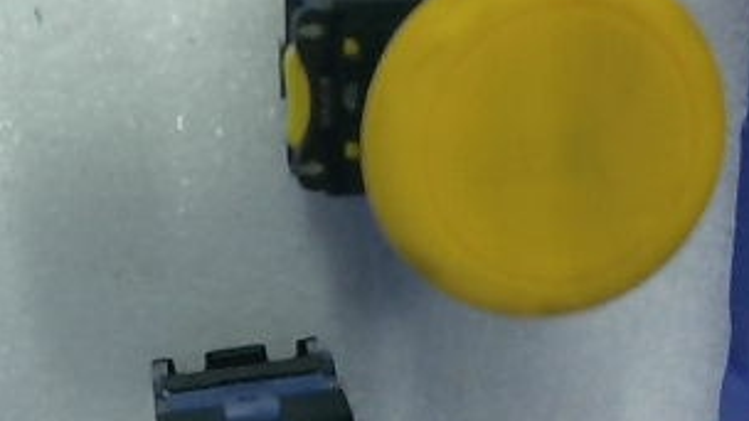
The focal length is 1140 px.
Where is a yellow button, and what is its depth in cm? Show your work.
Pixel: (545, 99)
Edges: (363, 132), (723, 132)
Size in pixels = 723 - 363 = 360 px
True size ≈ 3.7 cm
Depth = focal length · true size / size in pixels = 1140 · 3.7 / 360 = 11.7 cm
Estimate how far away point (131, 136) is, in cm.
19.0
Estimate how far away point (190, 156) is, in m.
0.191
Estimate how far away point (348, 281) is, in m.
0.197
